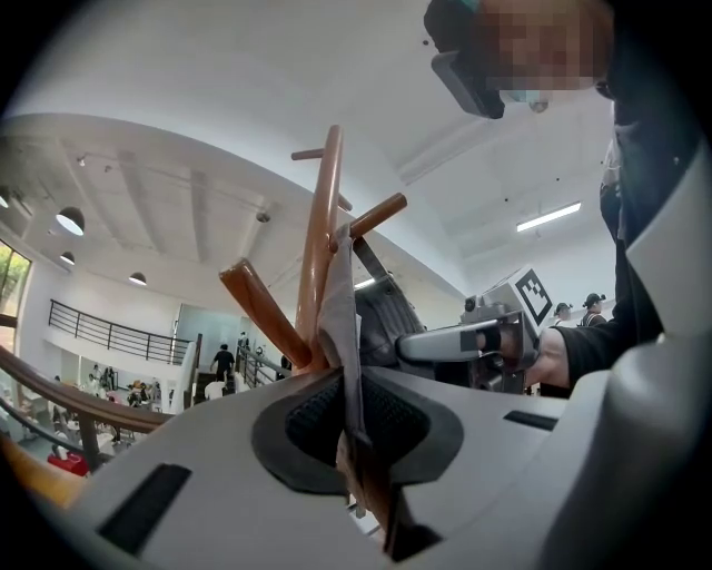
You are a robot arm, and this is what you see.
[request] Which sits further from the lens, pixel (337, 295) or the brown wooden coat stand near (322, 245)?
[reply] The brown wooden coat stand near (322, 245) is the farther one.
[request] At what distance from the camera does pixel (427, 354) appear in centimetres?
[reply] The depth is 14 cm.
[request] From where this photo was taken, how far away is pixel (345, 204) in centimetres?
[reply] The camera is 26 cm from pixel (345, 204).
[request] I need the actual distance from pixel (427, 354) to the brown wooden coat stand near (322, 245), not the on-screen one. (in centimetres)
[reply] roughly 14 cm
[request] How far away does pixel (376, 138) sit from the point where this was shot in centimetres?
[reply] Around 169 cm.
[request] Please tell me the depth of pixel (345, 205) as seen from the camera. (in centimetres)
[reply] 26 cm, roughly.
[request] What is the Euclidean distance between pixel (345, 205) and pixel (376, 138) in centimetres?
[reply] ~223 cm
